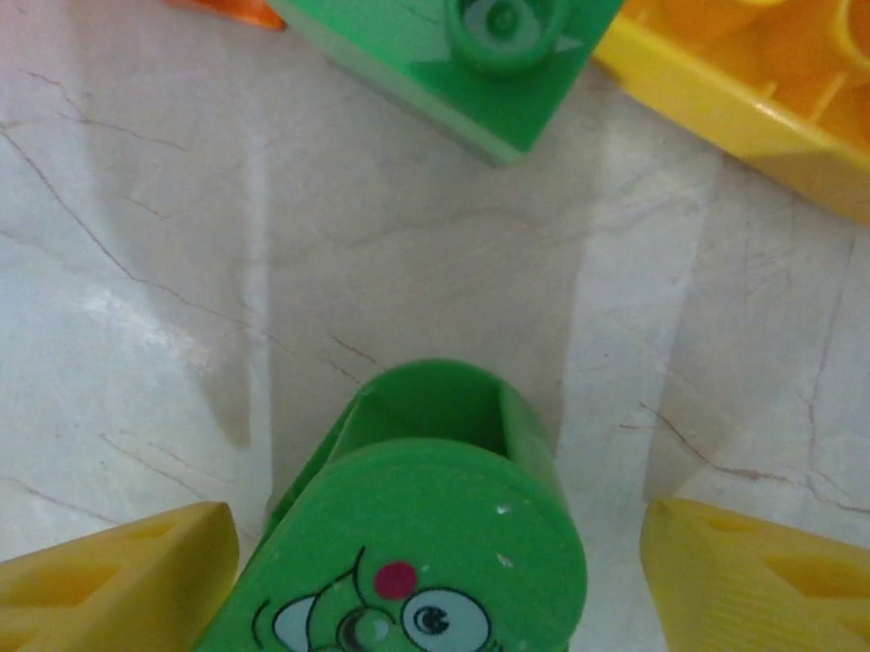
Operator: Which side of the fingers is the yellow studded brick located at (x=741, y=95) on, and how far over? Round it.
Robot: That's 3 centimeters to the right.
Operator: Hey, is the green studded brick located at (x=469, y=56) within 4 centimeters of your fingertips right now? Reply YES or NO.
Robot: NO
Operator: Seen from my wrist camera, is the yellow studded brick located at (x=741, y=95) above or below my line, and how far? Round it.
Robot: You need 7 centimeters up.
